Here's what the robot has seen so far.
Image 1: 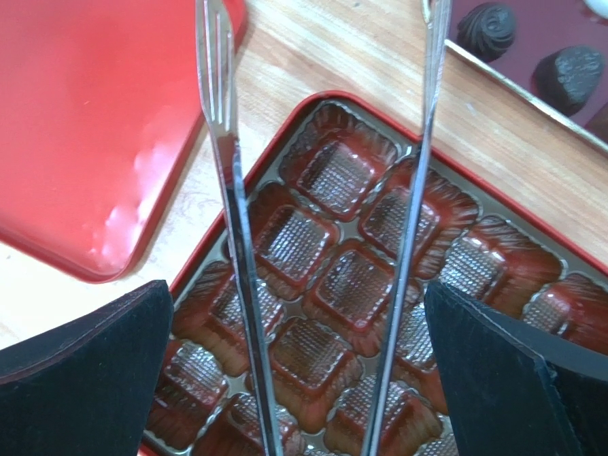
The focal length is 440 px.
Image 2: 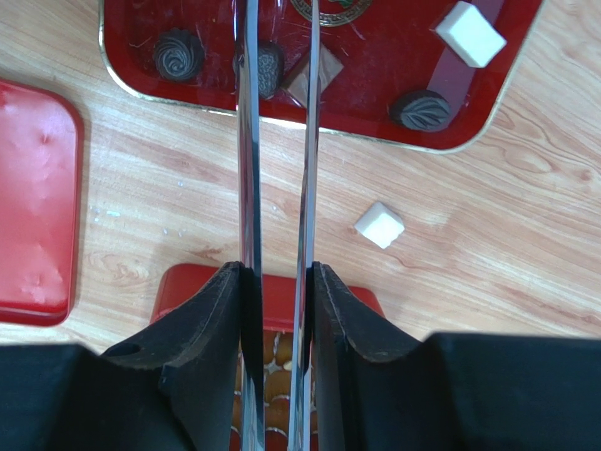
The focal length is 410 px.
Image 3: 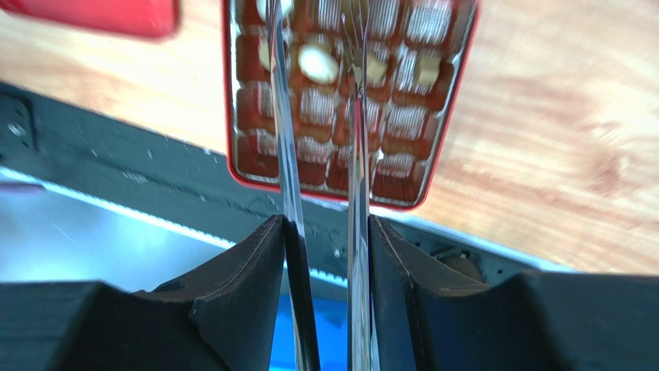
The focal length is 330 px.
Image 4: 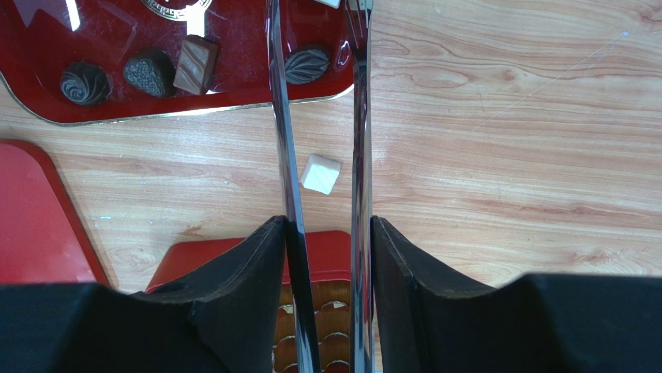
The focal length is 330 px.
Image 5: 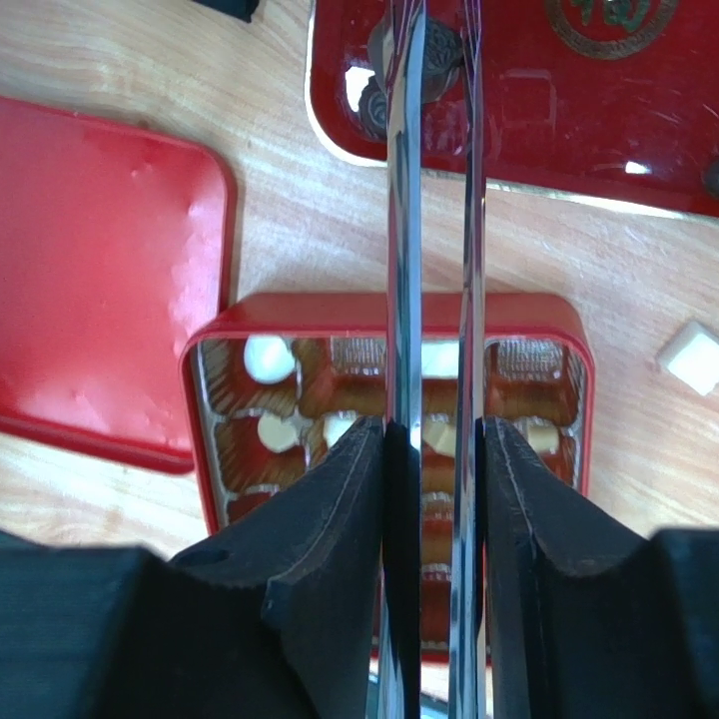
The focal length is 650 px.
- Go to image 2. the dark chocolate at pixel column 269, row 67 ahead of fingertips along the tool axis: 134 mm
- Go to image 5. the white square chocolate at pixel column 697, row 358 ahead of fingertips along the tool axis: 112 mm
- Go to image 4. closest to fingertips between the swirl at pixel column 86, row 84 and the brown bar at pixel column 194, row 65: The brown bar
